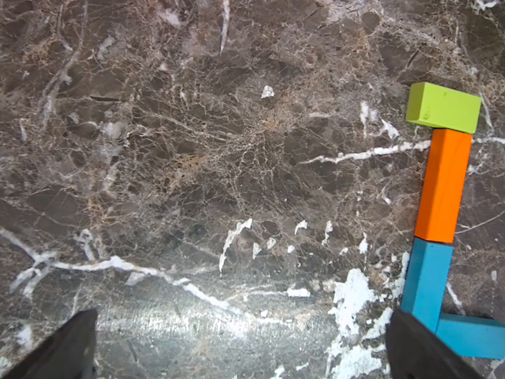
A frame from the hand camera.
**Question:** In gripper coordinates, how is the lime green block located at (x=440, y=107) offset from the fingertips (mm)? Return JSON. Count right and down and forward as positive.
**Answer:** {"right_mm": 163, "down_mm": -9, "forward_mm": 179}

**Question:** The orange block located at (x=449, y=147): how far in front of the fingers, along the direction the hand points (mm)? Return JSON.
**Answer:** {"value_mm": 170}

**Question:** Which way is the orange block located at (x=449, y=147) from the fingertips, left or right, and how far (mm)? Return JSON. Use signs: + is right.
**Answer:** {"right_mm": 174}

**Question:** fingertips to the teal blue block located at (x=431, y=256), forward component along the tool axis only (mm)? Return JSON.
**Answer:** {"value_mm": 133}

